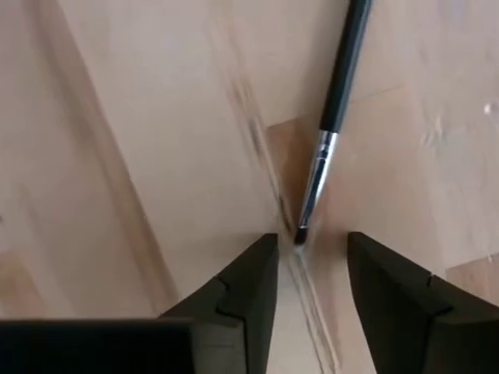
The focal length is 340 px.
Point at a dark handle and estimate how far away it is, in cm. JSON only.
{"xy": [353, 25], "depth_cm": 9.3}
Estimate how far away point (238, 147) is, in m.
0.099
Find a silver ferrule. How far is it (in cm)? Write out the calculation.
Position in the image: (327, 136)
Endpoints: (305, 226), (329, 132)
Size in pixels = √((329 − 305)² + (226 − 132)²) = 97 px
Physical size ≈ 2.9 cm
Distance from the camera = focal length × physical size / size in pixels = 340 × 2.9 / 97 = 10.2 cm
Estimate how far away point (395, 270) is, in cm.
7.6
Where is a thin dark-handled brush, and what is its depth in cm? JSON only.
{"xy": [346, 71], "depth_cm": 9.4}
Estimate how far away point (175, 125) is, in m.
0.098
